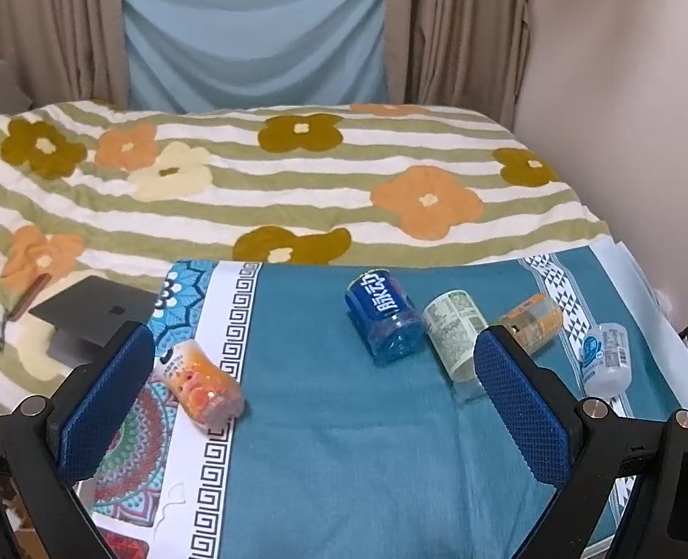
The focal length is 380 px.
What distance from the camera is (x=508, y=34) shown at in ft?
3.89

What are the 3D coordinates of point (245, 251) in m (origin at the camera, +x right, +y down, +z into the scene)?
(-0.208, -0.058, 0.792)

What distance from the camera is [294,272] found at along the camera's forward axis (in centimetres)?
51.1

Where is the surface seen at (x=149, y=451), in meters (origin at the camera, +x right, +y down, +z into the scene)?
(-0.190, 0.185, 0.326)

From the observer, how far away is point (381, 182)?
97.0cm

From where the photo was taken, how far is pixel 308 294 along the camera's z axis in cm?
48.5

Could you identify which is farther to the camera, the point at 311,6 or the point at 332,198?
the point at 311,6

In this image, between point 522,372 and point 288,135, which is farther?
point 288,135

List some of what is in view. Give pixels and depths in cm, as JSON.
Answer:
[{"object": "flowered striped blanket", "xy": [256, 183], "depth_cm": 94.6}, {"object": "orange cup", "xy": [533, 321], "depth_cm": 38.7}, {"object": "white-blue cup", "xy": [606, 351], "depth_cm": 35.8}, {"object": "dark laptop", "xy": [91, 314], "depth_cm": 56.4}, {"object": "orange-pink cup", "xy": [198, 383], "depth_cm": 32.8}, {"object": "green-label cup", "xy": [454, 332], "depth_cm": 38.0}]

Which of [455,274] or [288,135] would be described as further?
[288,135]

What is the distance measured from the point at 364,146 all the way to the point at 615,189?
0.80 metres

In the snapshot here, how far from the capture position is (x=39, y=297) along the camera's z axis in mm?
650

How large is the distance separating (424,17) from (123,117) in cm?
121.8

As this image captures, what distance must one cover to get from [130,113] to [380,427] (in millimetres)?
1391

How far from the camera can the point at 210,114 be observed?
1.19 m

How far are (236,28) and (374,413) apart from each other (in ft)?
4.83

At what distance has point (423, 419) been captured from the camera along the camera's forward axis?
37.4 centimetres

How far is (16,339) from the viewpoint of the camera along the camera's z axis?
0.56m
